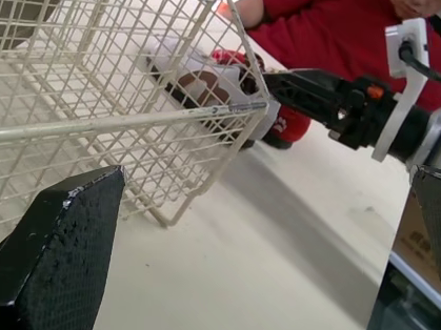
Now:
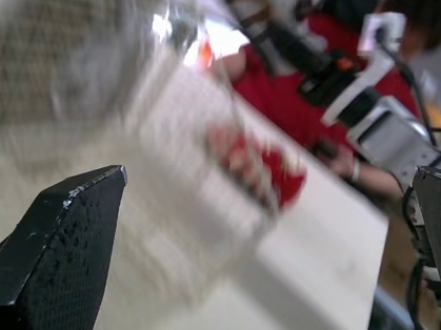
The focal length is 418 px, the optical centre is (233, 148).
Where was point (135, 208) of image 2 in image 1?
[102, 110]
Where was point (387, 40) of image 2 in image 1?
moved
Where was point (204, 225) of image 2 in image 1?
[191, 141]
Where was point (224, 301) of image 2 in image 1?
[207, 222]
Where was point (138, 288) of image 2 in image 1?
hidden
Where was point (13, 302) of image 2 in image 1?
on the gripper
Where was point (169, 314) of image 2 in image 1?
[130, 227]
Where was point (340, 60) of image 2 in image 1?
moved
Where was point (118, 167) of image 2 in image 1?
on the gripper
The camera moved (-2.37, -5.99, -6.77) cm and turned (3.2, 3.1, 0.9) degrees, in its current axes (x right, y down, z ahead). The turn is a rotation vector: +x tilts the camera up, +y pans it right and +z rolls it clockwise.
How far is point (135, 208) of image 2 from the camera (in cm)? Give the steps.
In image 1: (102, 110)
Lens distortion: small
Without the rotation = (102, 110) rotated by (-3.2, -3.1, -0.9) degrees = (77, 135)
Shift in y = 135 − 208 = -73 px
Pixels from centre = 135 − 148 = -13 px
Depth = (focal length × move down − pixels from centre × move ahead) ÷ shift = (418 × (-5.99) − (-13) × (-6.77)) ÷ (-73) = (-2503.82 − 88.01) ÷ (-73) = -2591.83 ÷ (-73) = 35.5 cm
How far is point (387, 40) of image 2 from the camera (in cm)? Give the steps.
In image 1: it moved, so can't triangulate
Depth by eye ≈ 38.7 cm
